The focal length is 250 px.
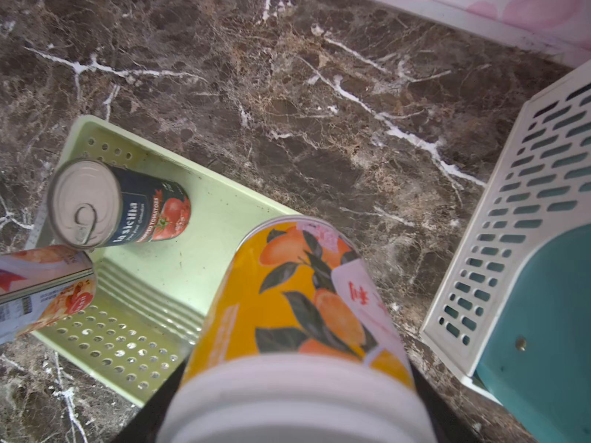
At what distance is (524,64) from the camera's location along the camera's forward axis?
0.27m

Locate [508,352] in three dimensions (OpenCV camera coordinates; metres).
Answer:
(0.139, 0.080, 0.166)

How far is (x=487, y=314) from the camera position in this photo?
0.19m

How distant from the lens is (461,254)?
0.27 meters

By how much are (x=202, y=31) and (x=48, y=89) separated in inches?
9.38

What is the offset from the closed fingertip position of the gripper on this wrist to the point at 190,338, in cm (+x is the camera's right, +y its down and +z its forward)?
(-12.9, 8.5, 20.9)

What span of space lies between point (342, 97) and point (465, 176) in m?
0.16

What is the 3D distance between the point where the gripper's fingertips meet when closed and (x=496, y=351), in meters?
0.17

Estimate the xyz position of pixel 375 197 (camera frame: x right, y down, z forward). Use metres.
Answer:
(0.090, -0.026, 0.285)

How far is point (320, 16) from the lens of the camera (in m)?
0.30

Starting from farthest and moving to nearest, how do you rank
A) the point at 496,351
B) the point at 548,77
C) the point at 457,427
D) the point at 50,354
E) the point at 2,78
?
the point at 2,78, the point at 50,354, the point at 548,77, the point at 496,351, the point at 457,427

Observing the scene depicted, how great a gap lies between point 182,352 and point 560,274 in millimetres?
351

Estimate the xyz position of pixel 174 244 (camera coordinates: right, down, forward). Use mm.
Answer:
(-154, 28, 310)

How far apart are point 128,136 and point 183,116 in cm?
9.7

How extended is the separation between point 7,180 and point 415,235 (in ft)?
1.83

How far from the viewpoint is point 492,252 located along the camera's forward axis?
220 mm

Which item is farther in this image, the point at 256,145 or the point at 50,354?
the point at 50,354

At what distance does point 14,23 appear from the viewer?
352 mm

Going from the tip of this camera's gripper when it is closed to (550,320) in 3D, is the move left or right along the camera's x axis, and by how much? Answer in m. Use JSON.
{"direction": "right", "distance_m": 0.151}

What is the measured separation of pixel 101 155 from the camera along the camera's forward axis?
10.36 inches

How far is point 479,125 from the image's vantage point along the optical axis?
10.81 inches

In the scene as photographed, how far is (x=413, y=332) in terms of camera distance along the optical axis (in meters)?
0.28

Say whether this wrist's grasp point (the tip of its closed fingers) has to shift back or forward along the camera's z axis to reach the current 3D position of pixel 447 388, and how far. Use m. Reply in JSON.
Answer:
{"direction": "back", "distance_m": 0.021}

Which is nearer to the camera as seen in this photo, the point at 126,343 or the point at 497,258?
the point at 497,258

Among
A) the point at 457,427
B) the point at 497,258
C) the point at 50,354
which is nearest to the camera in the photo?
the point at 457,427

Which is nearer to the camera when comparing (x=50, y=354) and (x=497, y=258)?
(x=497, y=258)

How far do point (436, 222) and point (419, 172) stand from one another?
0.06 m
